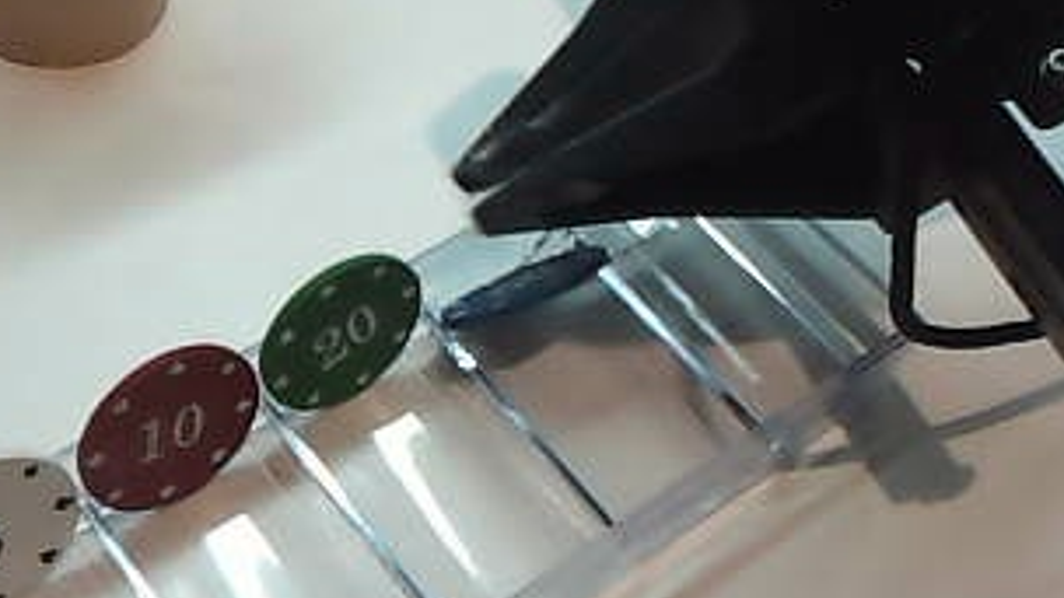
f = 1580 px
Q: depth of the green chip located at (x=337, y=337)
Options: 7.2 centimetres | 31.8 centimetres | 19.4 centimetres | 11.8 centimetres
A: 31.8 centimetres
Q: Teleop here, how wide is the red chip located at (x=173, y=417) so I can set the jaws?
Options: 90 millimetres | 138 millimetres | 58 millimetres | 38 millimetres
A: 38 millimetres
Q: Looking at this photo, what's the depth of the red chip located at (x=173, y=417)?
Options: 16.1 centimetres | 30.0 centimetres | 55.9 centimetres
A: 30.0 centimetres
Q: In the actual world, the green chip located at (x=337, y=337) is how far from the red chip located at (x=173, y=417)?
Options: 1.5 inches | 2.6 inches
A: 1.5 inches
